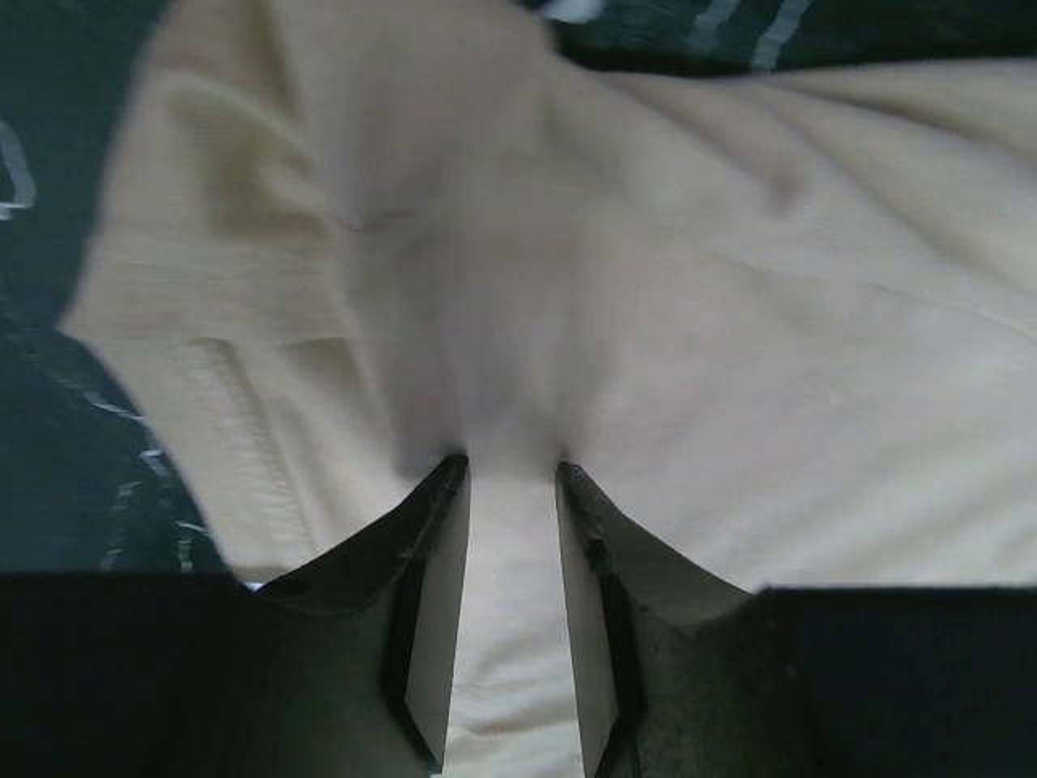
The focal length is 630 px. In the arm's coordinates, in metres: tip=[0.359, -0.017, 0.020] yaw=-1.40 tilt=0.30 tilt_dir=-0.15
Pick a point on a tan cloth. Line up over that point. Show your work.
Tan cloth: at (397, 239)
Going straight down, the gripper lands at: (510, 460)
Gap right in the picture ≈ -0.022 m
Gap up in the picture ≈ 0.057 m
Picture right, in the arm's axes = (cos(yaw), sin(yaw)) = (cos(-1.40), sin(-1.40)) = (0.170, -0.985)
Picture up, in the arm's axes = (-sin(yaw), cos(yaw)) = (0.985, 0.170)
Move = gap right × picture right + gap up × picture up = -0.022 × (0.170, -0.985) + 0.057 × (0.985, 0.170) = (0.052, 0.031) m
New position = tip + move = (0.359, -0.017) + (0.052, 0.031) = (0.411, 0.014) m
Length of the move = √(0.052² + 0.031²) = 0.061 m
Lined up already (within 0.02 m)? 0.061 ≥ 0.02, so no
